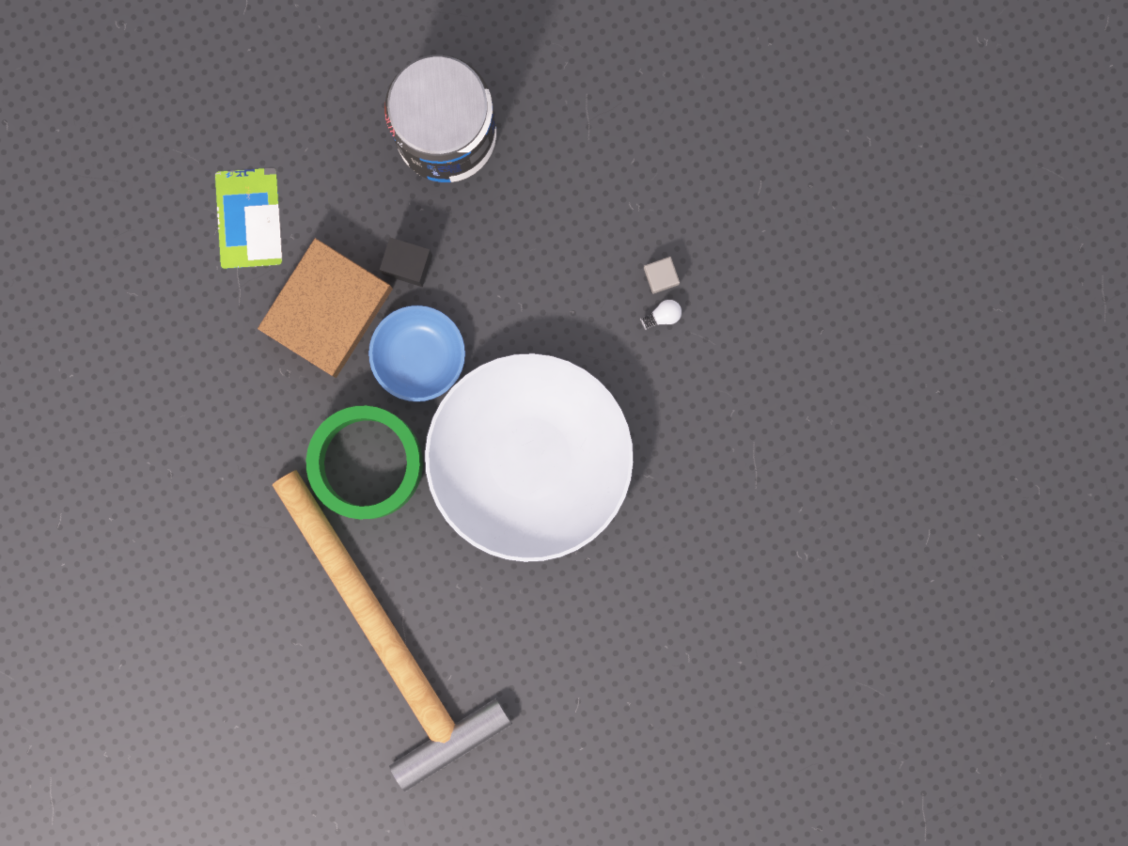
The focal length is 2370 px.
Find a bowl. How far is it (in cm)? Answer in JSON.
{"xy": [528, 457], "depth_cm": 208.5}
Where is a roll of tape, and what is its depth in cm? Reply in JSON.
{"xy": [323, 442], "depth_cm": 204.2}
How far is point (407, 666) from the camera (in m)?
2.06
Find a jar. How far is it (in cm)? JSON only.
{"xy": [441, 117], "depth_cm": 195.0}
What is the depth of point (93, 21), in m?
2.10
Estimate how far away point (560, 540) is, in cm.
206.0
